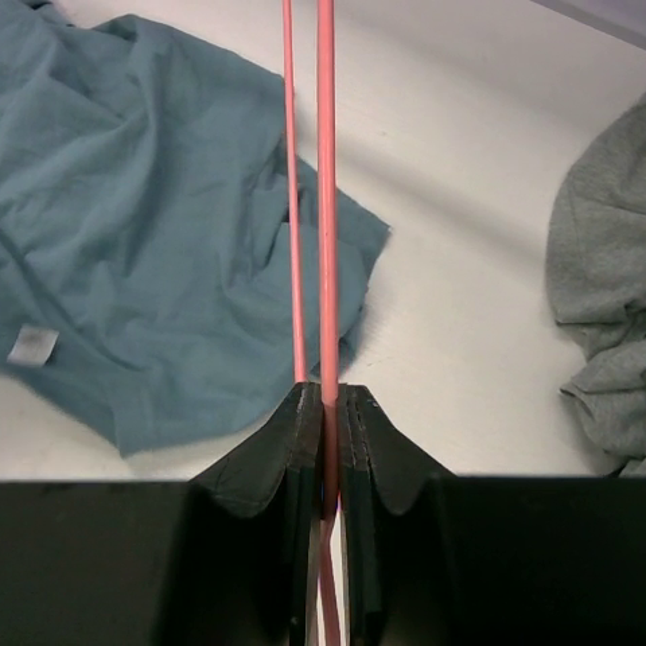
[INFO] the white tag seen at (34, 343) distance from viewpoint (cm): 40
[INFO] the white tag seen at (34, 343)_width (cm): 3
